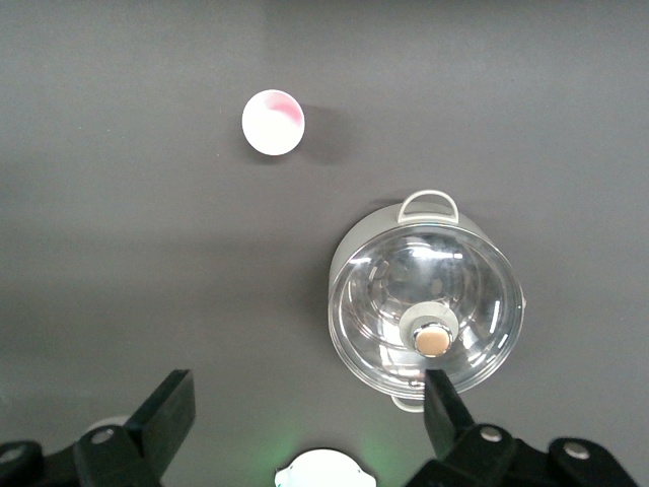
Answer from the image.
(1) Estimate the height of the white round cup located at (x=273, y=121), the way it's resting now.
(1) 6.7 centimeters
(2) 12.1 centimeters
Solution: 1
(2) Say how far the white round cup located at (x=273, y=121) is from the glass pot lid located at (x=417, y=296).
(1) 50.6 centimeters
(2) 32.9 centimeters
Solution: 2
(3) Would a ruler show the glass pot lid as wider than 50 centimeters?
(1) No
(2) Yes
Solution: 1
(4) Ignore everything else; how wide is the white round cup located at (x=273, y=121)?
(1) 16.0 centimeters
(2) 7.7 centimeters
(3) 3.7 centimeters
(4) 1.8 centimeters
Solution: 2
